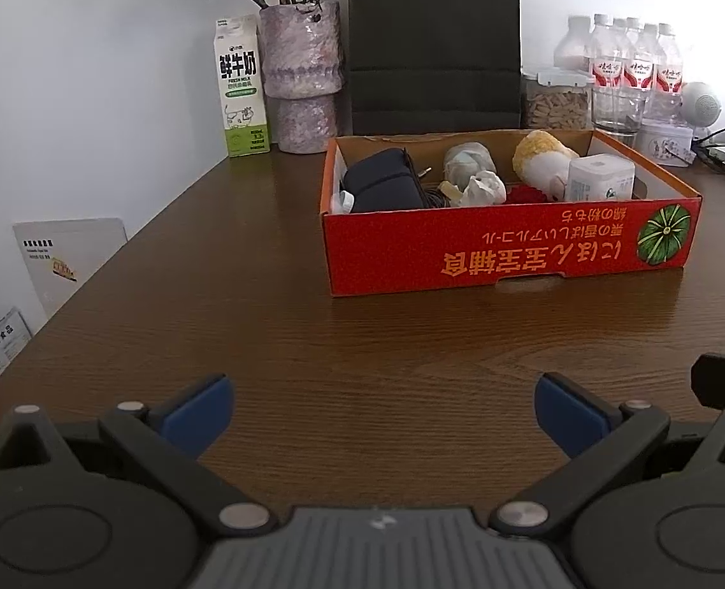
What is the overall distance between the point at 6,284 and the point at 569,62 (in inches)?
62.63

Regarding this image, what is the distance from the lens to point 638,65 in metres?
0.621

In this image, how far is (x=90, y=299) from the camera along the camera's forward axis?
404 millimetres

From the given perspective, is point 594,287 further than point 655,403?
Yes

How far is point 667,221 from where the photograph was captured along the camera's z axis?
1.115ft

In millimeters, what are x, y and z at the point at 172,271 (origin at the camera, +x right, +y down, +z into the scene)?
(-186, -20, 439)

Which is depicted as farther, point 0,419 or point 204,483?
point 0,419

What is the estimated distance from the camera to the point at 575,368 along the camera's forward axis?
284 millimetres

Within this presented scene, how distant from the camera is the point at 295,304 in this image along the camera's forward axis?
377 mm

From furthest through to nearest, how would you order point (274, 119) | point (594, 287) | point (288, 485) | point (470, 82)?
point (274, 119) → point (470, 82) → point (594, 287) → point (288, 485)

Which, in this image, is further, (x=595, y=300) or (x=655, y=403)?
(x=595, y=300)

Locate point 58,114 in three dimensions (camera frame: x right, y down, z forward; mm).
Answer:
(-701, -392, 865)

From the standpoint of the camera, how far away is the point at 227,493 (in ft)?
0.217

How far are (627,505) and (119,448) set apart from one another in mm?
87

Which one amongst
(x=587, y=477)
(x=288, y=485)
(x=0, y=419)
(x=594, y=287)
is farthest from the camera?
(x=594, y=287)

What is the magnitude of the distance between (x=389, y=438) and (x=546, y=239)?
198 millimetres

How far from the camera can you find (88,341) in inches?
13.77

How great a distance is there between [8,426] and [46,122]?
1.127 meters

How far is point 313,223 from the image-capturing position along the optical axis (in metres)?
0.503

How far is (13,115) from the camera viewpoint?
87.5 centimetres

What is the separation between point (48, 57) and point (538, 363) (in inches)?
43.86

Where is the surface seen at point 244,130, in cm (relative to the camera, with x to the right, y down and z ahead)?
(-19.7, -26.8, 73.6)

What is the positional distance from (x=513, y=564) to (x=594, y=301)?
0.336 metres
